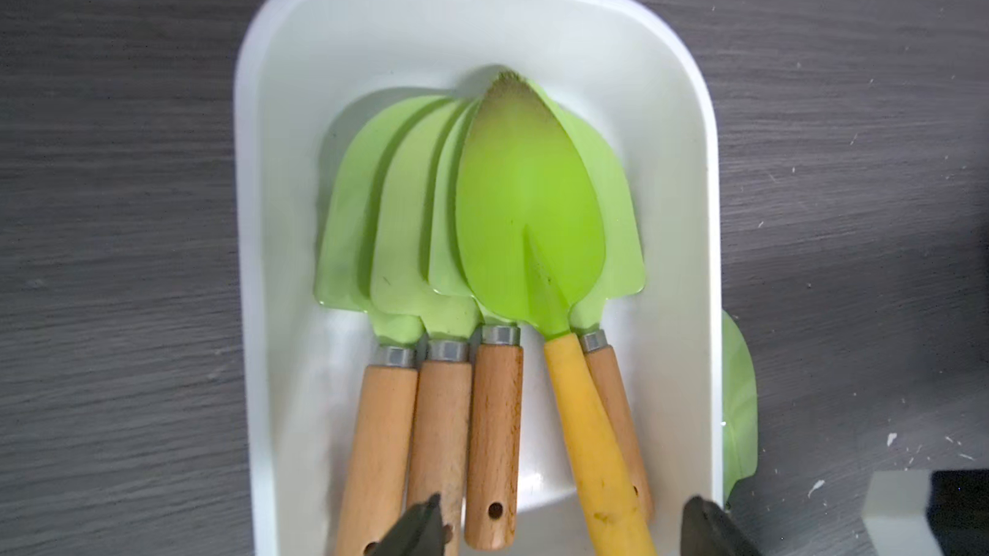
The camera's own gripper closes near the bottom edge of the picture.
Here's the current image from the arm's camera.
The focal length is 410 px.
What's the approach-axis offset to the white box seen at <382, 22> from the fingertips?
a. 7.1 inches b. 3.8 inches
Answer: b
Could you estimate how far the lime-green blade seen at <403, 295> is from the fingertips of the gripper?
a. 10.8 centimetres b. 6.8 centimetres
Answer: a
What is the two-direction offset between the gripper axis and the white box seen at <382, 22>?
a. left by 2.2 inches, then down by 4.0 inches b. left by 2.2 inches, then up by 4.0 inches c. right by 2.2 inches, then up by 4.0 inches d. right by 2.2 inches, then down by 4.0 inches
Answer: b
